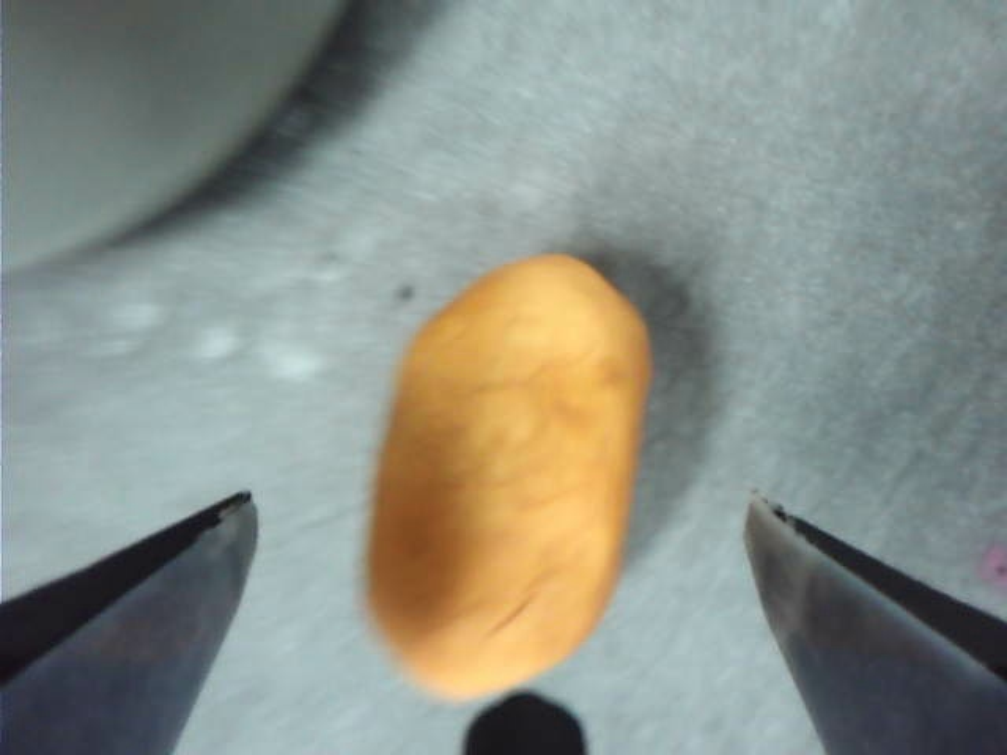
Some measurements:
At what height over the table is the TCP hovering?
approx. 0.059m

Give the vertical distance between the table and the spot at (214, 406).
approx. 0.000m

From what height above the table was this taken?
approx. 0.183m

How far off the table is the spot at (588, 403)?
approx. 0.047m

